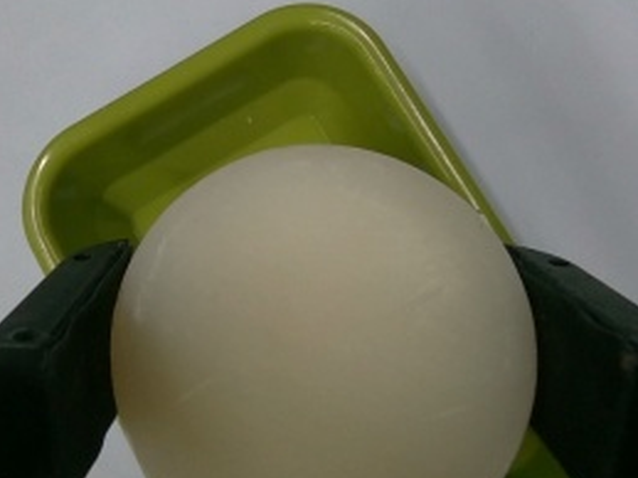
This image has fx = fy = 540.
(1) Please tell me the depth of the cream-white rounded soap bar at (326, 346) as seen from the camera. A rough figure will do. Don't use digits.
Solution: Seven centimetres.
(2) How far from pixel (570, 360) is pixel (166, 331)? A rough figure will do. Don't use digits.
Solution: Six centimetres.
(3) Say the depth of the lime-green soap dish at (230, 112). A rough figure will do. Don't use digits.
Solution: Thirteen centimetres.
